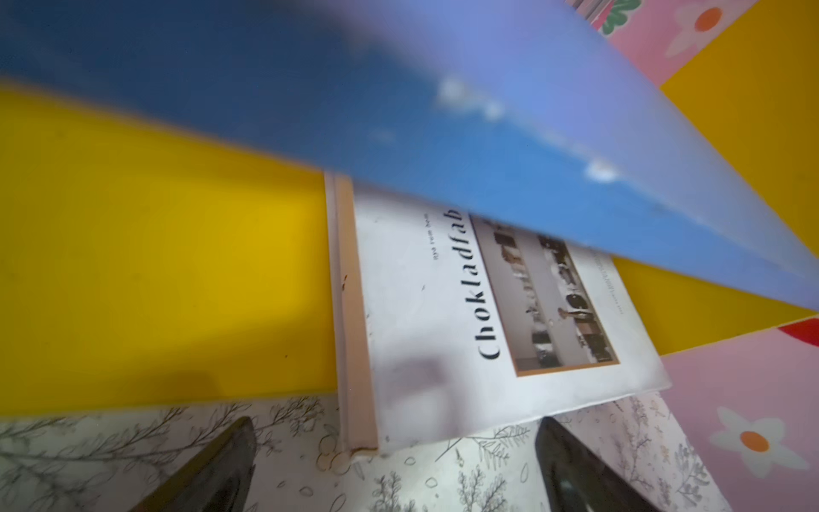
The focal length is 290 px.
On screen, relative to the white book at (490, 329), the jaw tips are lower.
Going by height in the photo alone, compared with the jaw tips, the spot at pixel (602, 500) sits lower.
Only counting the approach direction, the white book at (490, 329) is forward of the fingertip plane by 2.2 inches.
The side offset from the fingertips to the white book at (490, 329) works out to 1.9 inches to the right.
